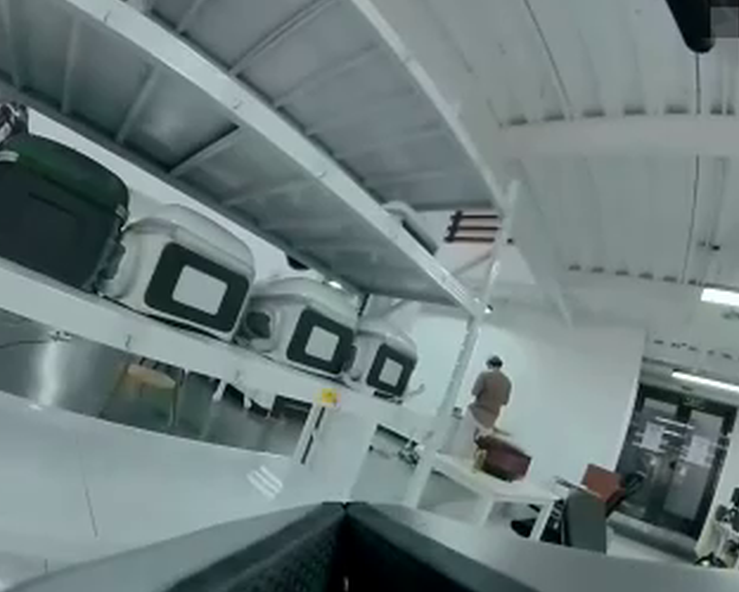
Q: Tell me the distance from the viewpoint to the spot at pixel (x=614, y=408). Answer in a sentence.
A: It's 4.02 m away.
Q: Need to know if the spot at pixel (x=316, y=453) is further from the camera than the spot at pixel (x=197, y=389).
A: no
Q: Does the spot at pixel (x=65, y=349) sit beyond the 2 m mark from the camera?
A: yes
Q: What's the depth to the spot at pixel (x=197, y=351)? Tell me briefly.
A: About 0.55 m from the camera.
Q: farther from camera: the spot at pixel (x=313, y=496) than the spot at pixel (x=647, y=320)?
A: no
